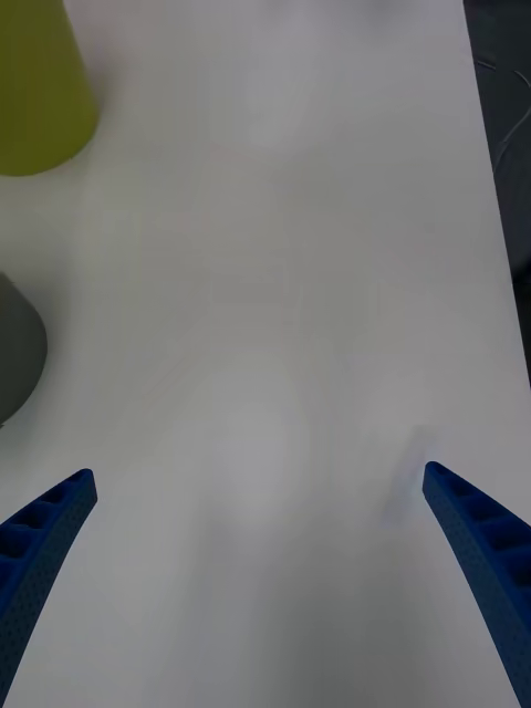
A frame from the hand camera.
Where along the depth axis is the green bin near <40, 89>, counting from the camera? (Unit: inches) The camera is 15.8 inches from the green bin near <40, 89>.
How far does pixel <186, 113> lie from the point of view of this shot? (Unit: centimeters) Roughly 49.1 centimeters from the viewpoint.
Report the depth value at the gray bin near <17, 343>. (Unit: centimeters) Maybe 35.0 centimeters.
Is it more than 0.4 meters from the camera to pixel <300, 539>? No.
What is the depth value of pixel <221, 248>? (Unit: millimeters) Approximately 428 millimeters.
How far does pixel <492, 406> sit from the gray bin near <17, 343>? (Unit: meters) It's about 0.399 meters.
